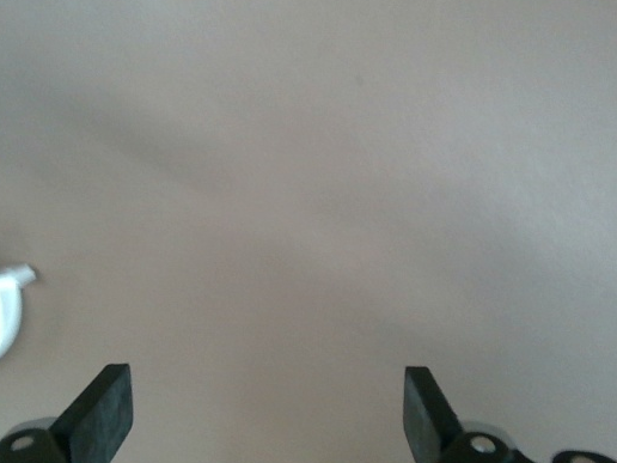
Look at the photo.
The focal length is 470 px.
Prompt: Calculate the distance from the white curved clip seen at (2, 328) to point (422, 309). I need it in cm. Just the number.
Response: 34.6

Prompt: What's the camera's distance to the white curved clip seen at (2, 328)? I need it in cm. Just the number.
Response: 37.2

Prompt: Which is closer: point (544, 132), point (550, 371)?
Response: point (544, 132)

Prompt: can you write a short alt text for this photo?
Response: two dark gripper fingers over a plain pale surface, with a white curved object partly in view at the left edge.

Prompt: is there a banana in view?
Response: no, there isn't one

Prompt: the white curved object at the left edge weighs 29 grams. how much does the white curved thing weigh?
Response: it weighs 29 grams.

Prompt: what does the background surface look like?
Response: it's a plain, smooth greyish-beige surface with some soft shadows.

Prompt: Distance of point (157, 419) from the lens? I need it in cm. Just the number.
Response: 42.3

